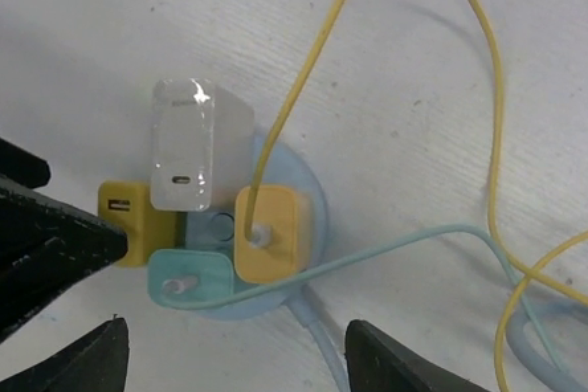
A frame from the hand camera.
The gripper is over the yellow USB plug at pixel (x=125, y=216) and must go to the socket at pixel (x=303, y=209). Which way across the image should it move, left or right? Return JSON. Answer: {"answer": "right"}
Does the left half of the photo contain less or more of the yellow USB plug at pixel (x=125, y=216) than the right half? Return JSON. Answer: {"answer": "more"}
